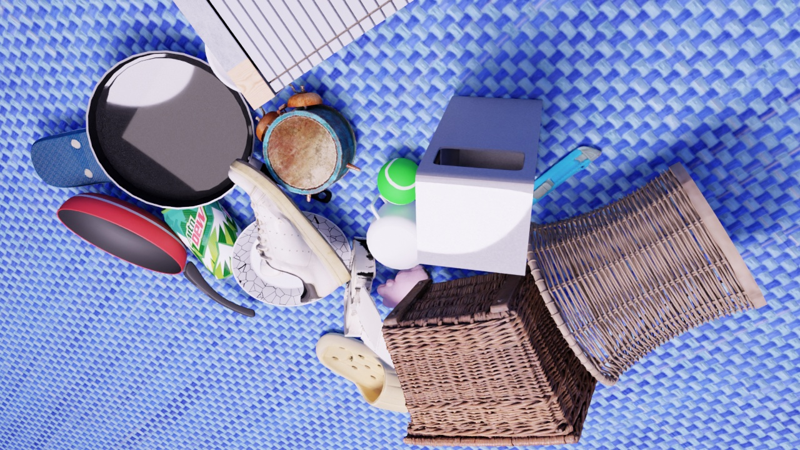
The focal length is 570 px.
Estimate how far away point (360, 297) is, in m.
0.85
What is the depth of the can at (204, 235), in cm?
93.0
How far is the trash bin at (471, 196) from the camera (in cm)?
67.4
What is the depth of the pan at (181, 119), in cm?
84.1
